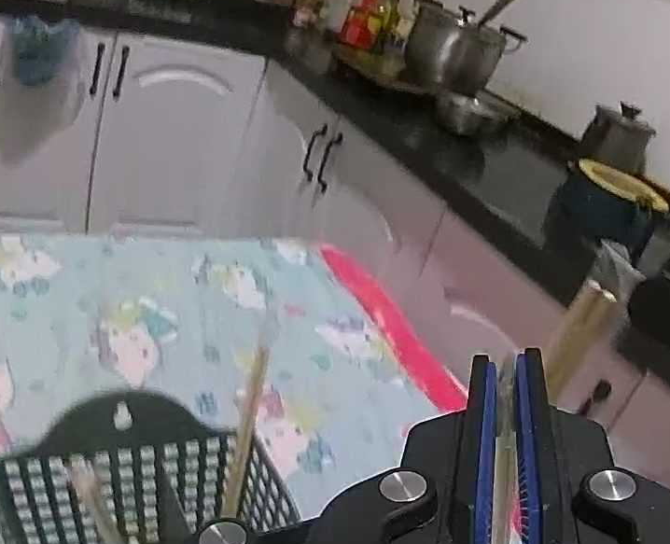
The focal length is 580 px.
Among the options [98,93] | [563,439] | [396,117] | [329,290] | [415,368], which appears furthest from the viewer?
[98,93]

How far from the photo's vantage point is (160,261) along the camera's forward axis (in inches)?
27.64

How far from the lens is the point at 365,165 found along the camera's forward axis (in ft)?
3.322

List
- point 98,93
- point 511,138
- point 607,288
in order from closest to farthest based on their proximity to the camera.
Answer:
point 607,288
point 511,138
point 98,93

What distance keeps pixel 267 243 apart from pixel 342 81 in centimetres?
49.3

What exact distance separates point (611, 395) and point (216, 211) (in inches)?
49.10

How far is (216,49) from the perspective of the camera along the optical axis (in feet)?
4.421

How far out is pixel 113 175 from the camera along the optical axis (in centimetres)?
141.9

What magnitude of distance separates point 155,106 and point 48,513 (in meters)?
1.212

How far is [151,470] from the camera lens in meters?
0.335

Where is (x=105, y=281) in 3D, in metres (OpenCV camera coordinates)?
(-0.269, 0.013, 0.632)

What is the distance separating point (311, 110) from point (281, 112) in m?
0.158

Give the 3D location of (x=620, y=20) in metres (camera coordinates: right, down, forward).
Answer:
(0.631, -0.590, 1.117)

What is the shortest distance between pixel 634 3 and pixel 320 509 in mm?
1232

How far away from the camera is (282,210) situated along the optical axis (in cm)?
132.3

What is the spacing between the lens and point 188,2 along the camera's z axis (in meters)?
1.517

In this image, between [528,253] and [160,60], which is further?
[160,60]

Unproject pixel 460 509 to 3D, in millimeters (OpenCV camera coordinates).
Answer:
(16, 34, 75)

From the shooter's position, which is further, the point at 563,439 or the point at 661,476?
the point at 661,476

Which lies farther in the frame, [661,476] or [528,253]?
[528,253]

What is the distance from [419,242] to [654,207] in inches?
13.98

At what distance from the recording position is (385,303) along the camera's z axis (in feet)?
2.536

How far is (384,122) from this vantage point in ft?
3.122
